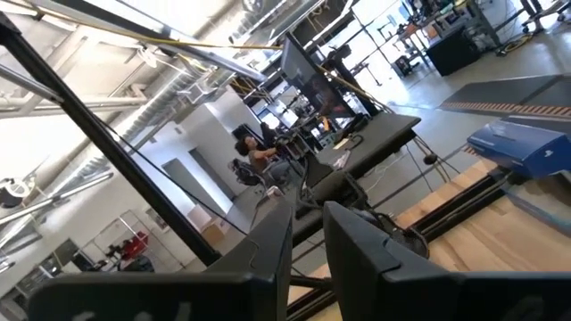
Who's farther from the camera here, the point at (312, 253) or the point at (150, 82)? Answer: The point at (150, 82)
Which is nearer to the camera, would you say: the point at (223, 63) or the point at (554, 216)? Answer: The point at (554, 216)
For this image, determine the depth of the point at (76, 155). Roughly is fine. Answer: Roughly 4.8 m
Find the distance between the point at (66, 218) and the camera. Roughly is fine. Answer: Roughly 4.9 m
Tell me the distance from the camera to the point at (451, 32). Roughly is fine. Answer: Roughly 4.6 m
